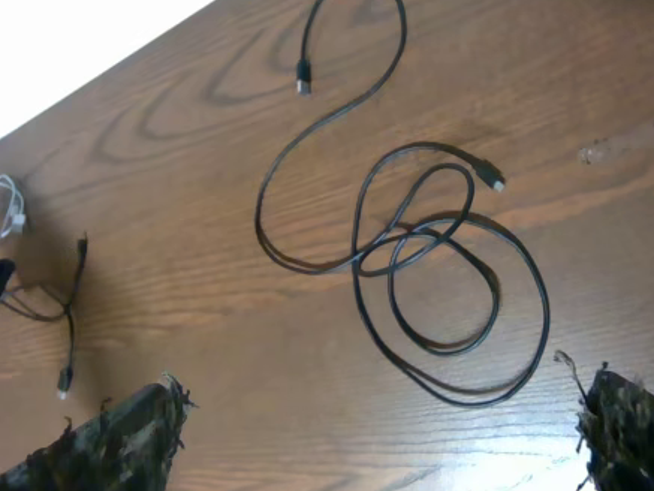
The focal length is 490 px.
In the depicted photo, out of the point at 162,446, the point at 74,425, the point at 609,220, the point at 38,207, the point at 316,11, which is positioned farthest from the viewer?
the point at 38,207

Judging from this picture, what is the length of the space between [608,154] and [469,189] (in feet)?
0.361

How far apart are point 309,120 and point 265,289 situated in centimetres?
17.9

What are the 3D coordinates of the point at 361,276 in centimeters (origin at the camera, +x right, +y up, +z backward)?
(3.3, -2.9, -45.8)

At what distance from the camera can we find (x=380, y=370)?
1.464ft

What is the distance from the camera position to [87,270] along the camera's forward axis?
0.656 m

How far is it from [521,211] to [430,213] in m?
0.078

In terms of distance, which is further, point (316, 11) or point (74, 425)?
point (74, 425)

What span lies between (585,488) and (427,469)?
5.08 inches

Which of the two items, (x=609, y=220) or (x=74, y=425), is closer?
(x=609, y=220)

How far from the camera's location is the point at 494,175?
0.397 meters

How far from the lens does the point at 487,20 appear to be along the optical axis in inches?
15.98

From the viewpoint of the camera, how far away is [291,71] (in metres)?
0.505

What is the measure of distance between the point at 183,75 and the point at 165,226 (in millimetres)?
178

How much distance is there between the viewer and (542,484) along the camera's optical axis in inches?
14.73

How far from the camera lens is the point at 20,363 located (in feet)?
2.379

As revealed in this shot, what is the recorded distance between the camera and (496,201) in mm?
398

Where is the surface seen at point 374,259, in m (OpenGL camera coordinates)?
(0.046, -0.013, -0.452)

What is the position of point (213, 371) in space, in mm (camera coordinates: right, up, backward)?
(-124, -139, -547)

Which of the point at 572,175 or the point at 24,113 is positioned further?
the point at 24,113

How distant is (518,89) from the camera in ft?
1.284

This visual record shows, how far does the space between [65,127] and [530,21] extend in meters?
0.602

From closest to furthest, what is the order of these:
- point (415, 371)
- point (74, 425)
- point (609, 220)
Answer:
point (609, 220), point (415, 371), point (74, 425)
